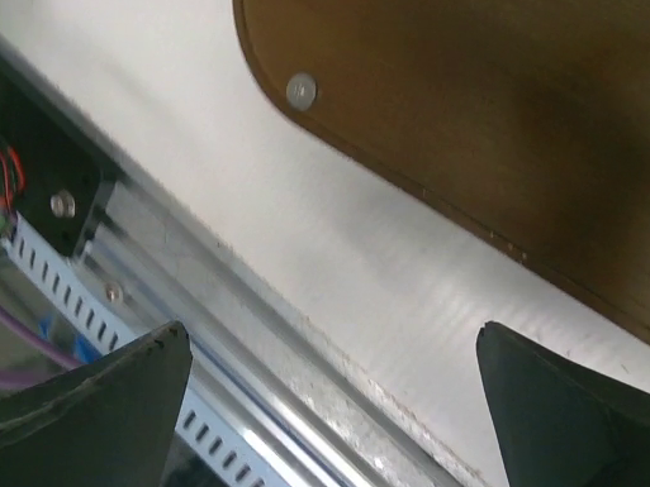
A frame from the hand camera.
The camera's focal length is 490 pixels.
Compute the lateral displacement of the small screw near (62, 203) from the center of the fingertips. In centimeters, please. left: 15.2 cm
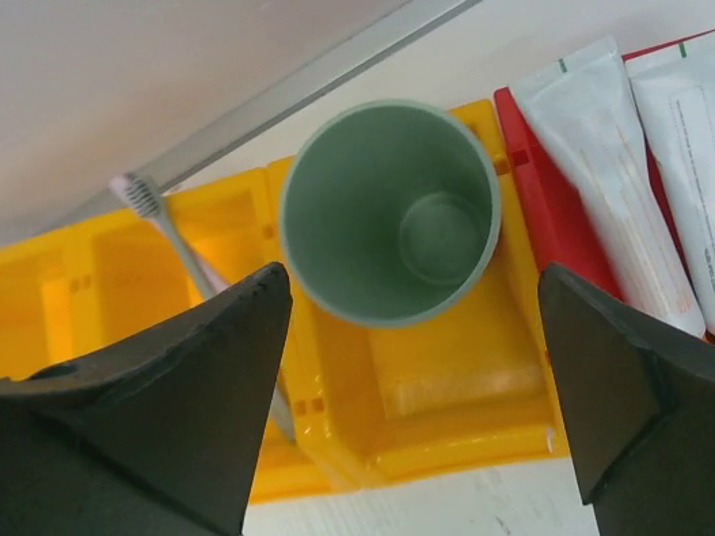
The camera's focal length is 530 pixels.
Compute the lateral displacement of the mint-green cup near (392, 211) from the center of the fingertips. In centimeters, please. left: 1.4 cm
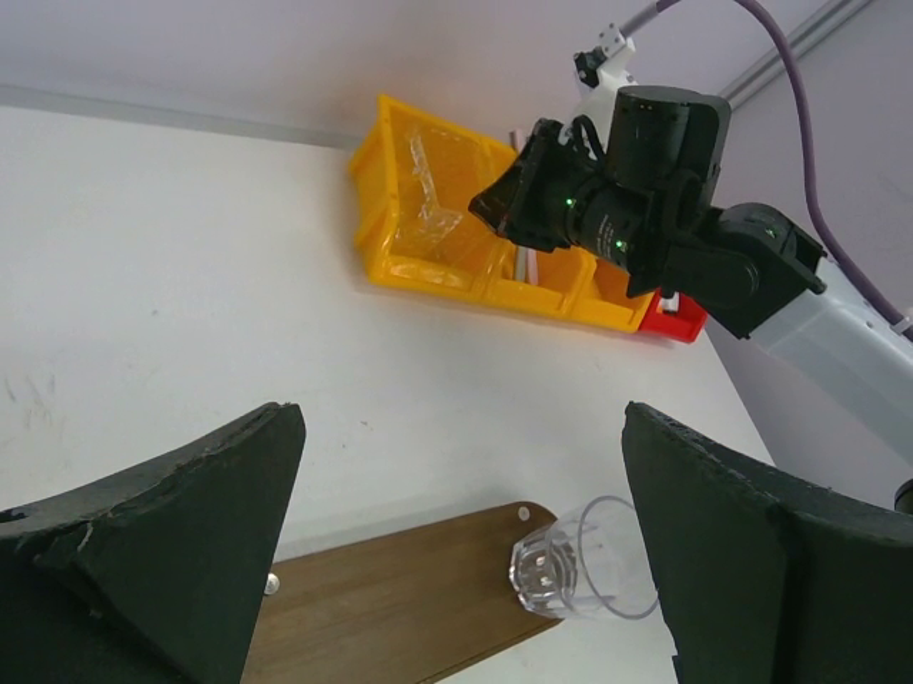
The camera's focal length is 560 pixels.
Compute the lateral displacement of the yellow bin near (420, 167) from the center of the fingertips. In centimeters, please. left: 4.2 cm
